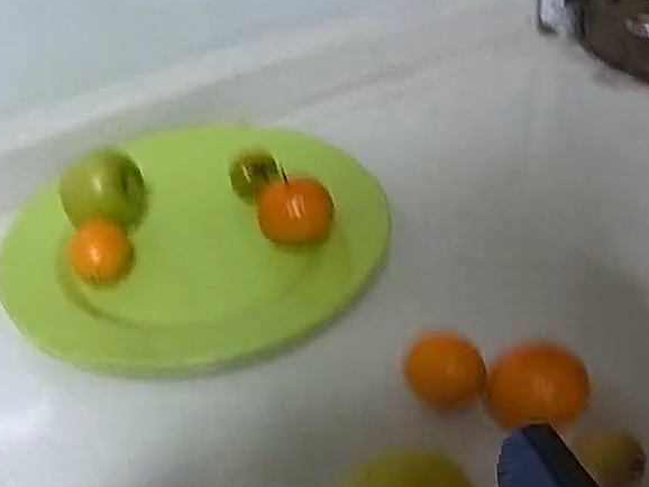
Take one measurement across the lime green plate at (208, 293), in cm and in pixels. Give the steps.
True span ≈ 22.0 cm
Edges: (0, 298), (386, 199)
Span in pixels = √((386 - 0)² + (298 - 199)²) = 398 px
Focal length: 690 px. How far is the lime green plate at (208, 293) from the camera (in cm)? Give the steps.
Depth = focal length · true span / span in pixels = 690 · 22.0 / 398 = 38.1 cm
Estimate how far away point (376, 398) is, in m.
0.294
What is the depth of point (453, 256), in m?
0.365
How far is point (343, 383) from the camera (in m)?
0.304
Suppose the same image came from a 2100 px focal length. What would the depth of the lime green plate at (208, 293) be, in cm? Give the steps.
Depth = focal length · true span / span in pixels = 2100 · 22.0 / 398 = 116.1 cm
